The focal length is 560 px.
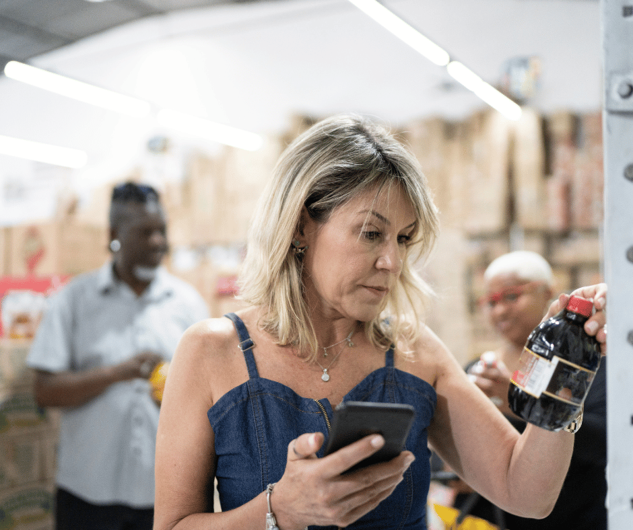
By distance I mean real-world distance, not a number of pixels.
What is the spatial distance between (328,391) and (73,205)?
13.1ft

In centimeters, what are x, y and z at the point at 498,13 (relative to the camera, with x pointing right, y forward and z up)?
(174, 537, 241)

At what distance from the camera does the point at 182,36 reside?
606cm

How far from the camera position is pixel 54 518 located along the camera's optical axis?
313 cm

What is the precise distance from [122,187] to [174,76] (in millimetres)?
3292

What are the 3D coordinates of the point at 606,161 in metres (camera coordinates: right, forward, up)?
(0.34, 0.67, 0.12)

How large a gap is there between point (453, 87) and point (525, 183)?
4.51ft

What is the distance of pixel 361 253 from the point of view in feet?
4.26

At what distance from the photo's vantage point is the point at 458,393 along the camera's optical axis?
4.70 feet

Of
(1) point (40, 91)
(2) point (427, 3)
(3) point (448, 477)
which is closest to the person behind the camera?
(3) point (448, 477)

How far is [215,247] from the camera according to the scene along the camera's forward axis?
18.0 feet

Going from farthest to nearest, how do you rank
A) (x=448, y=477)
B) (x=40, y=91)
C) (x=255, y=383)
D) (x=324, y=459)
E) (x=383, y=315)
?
1. (x=40, y=91)
2. (x=448, y=477)
3. (x=383, y=315)
4. (x=255, y=383)
5. (x=324, y=459)

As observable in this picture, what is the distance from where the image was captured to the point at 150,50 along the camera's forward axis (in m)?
6.02

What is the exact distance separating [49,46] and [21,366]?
2.76 metres

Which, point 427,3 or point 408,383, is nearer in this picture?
point 408,383

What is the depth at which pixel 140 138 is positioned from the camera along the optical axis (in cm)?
573

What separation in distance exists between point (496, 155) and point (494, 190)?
0.31 metres

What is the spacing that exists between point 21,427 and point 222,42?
4.36m

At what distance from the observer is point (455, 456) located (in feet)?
4.73

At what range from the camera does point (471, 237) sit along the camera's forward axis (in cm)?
507

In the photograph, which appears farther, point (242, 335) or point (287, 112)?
point (287, 112)

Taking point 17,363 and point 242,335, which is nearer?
point 242,335

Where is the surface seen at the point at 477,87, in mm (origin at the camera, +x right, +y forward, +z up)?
(1441, 5016, 1585)
